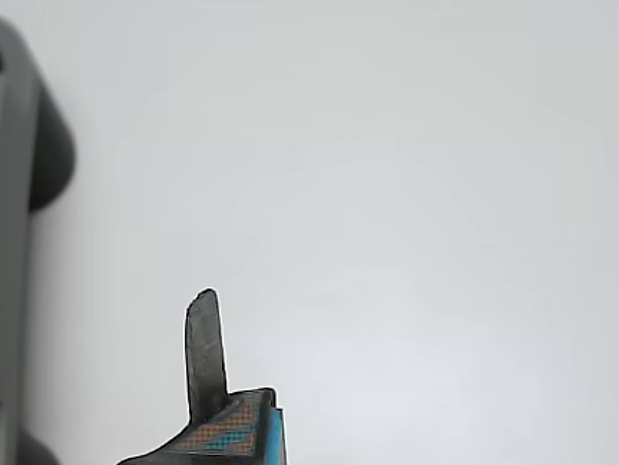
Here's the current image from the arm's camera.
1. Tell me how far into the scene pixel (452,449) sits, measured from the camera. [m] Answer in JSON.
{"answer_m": 0.281}
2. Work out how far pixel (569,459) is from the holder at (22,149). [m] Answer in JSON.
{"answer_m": 0.184}
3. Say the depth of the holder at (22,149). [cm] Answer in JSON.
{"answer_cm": 27.7}
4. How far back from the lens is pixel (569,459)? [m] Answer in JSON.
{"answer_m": 0.276}
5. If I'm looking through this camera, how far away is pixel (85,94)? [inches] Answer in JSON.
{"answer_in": 13.6}
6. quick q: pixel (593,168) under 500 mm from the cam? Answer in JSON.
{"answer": true}
